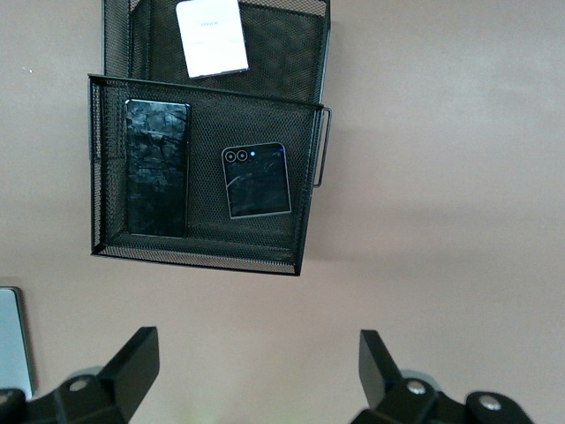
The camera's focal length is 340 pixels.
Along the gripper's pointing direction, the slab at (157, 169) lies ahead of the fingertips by 245 millimetres.
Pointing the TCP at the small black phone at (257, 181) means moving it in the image up.
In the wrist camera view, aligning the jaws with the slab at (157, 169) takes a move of 135 millimetres left and 84 millimetres up.
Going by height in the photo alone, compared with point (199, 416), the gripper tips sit higher.
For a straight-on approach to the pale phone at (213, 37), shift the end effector 78 millimetres left and 253 millimetres up.
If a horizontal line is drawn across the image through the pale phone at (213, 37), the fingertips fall below it.
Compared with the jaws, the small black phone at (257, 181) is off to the left.
